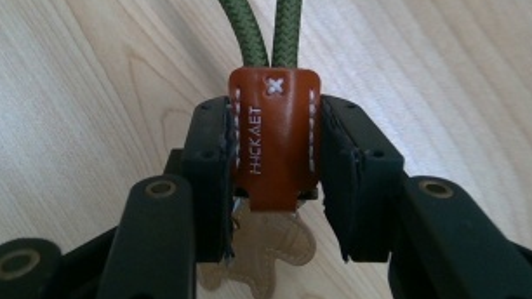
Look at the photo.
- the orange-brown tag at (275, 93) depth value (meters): 0.094
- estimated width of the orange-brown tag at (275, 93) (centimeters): 2.1
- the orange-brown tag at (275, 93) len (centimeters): 3.6
